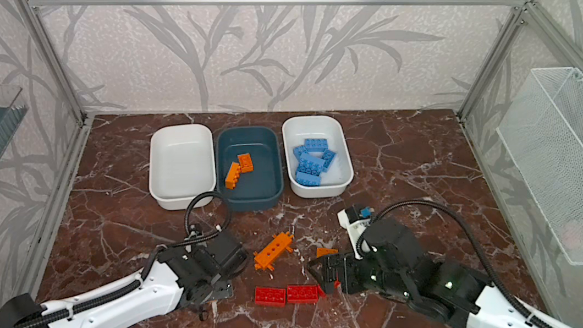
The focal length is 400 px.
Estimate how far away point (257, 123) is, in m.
1.211
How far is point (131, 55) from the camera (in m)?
1.108
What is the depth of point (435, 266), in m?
0.603
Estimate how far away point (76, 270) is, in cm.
91.9
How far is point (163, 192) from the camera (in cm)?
104.5
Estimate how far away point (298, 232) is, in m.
0.985
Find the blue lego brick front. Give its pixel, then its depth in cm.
(327, 155), 110.4 cm
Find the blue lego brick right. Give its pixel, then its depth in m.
(302, 154), 1.081 m
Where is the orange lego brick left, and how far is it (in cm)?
(232, 175), 105.1 cm
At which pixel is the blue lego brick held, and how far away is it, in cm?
(317, 145), 113.1 cm
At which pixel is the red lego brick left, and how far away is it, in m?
(265, 296), 0.868 m
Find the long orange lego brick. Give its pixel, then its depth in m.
(279, 244), 0.943 m
